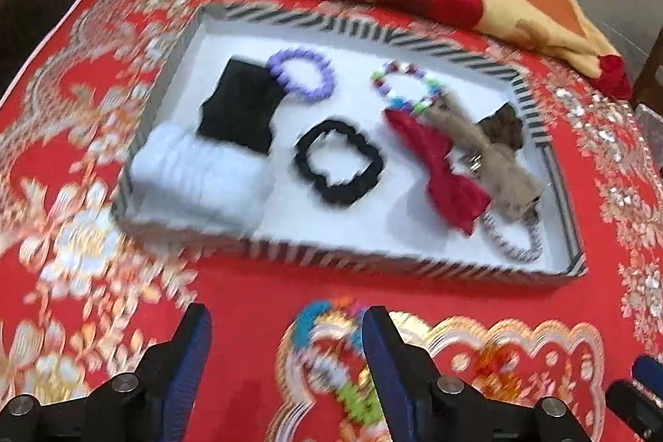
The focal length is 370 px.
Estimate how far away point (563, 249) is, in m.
0.231
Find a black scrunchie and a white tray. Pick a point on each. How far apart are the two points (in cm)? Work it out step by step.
Black scrunchie: pixel (344, 194), depth ≈ 23.8 cm
White tray: pixel (390, 228), depth ≈ 24.2 cm
Offset in the image plane ≈ 4.0 cm
Depth offset = 24.2 - 23.8 = 0.4 cm
Straight-line distance = √(offset in the image plane² + depth offset²) = √(4.0² + 0.4²) = 4.0 cm
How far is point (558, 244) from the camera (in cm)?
23.8
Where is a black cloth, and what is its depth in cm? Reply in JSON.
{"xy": [248, 94], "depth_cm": 22.8}
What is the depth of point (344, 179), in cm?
25.5
